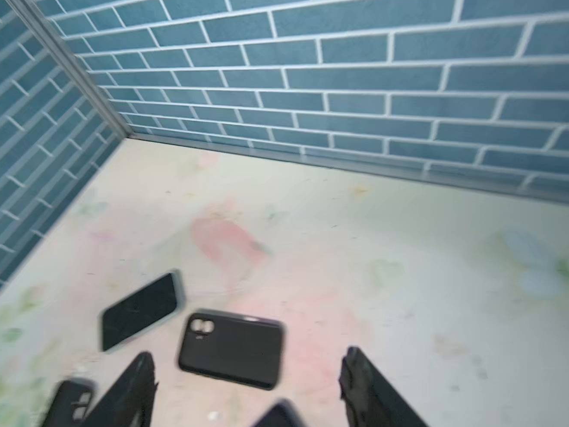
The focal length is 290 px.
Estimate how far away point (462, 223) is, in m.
0.407
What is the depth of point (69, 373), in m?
0.473
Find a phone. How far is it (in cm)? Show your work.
Position in the image: (232, 345)
Edge pixels: (183, 336), (281, 357)
Apparent size = sqrt((281 - 183)**2 + (357 - 336)**2) = 100 px
Actual size ~ 15.0 cm
Distance from the camera = focal length * actual size / apparent size = 290 * 15.0 / 100 = 43.5 cm
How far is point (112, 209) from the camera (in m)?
0.670
